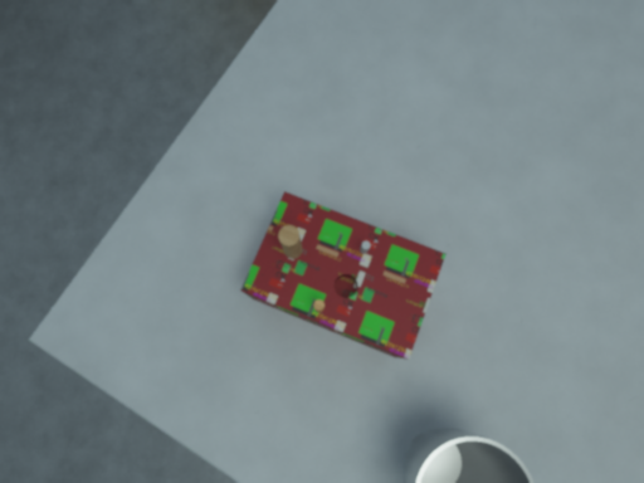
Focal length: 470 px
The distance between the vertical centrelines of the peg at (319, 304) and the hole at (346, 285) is 28 mm.
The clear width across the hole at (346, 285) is 20 mm.
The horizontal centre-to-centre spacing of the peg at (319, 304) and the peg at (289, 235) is 52 mm.
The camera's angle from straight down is 13°.
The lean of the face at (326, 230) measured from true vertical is 90°.
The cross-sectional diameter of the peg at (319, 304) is 8 mm.
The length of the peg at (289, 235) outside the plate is 51 mm.
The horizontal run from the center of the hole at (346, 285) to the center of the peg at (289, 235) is 53 mm.
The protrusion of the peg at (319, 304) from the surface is 24 mm.
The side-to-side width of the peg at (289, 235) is 15 mm.
